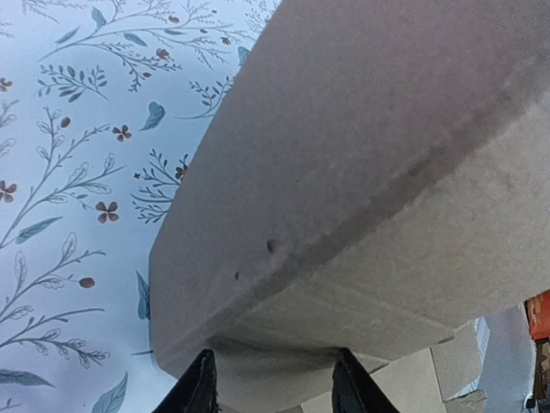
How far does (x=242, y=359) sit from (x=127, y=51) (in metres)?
0.226

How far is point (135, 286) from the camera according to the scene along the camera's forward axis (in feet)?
0.513

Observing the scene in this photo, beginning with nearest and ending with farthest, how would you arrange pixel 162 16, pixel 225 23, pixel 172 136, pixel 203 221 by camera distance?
pixel 203 221, pixel 172 136, pixel 162 16, pixel 225 23

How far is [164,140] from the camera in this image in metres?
0.199

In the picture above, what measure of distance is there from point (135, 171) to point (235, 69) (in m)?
0.145

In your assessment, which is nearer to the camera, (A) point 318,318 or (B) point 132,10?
(A) point 318,318

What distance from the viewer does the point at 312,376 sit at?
10.8 cm

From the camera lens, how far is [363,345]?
0.088 m

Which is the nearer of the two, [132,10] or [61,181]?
[61,181]

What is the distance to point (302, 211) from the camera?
2.53 inches

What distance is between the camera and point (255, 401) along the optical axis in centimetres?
13.4

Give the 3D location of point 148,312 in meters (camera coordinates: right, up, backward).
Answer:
(-0.069, -0.058, -0.155)

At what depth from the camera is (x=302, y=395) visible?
0.409 ft

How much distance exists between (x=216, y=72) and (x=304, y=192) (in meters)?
0.227

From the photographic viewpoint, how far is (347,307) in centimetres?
7.2

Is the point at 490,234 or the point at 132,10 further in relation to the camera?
the point at 132,10

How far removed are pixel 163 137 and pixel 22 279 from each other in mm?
127

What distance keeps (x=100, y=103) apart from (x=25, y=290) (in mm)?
126

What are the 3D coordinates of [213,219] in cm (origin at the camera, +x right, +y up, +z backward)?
(-2.0, -0.4, -10.1)

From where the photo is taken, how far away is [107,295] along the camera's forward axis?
145 mm

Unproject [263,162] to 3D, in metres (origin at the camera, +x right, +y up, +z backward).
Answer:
(-0.003, 0.011, -0.080)

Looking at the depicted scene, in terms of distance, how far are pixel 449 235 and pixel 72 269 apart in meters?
0.165

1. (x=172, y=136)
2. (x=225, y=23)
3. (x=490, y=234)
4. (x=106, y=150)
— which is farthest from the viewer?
(x=225, y=23)
